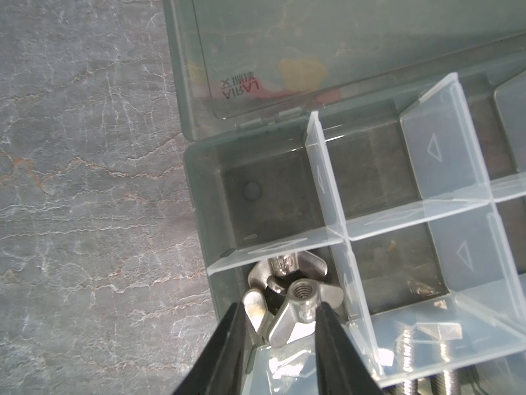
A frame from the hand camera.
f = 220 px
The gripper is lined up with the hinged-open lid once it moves 0.5 cm to the left and 9.6 cm up.
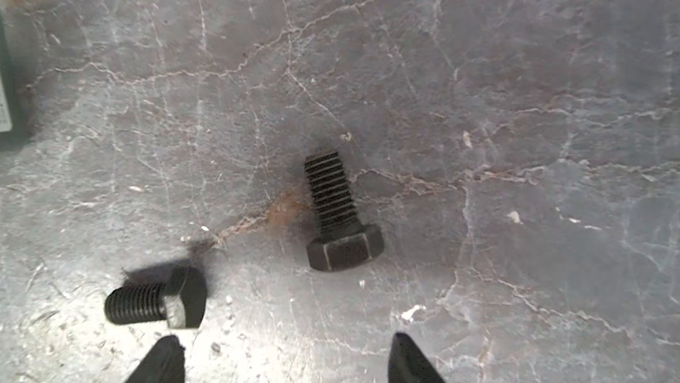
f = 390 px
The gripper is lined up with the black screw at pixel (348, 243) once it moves 2.0 cm to the right and 0.8 cm up.
